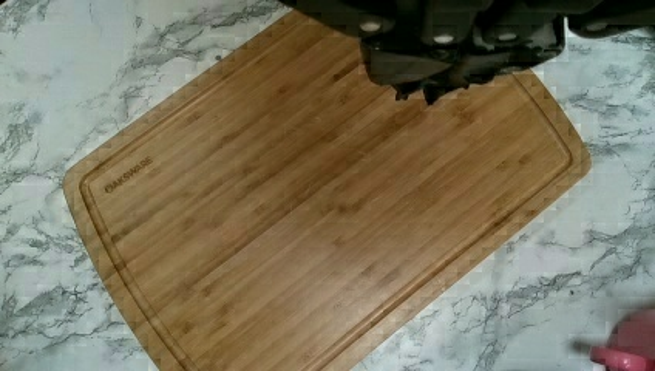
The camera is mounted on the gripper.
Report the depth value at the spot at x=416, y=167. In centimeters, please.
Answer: 42.9
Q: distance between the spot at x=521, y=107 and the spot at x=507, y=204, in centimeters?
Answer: 9.2
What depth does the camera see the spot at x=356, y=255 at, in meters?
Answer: 0.415
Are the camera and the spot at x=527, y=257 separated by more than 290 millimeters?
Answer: yes
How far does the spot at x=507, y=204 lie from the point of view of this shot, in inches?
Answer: 16.6
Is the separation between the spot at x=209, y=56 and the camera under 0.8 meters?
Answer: yes
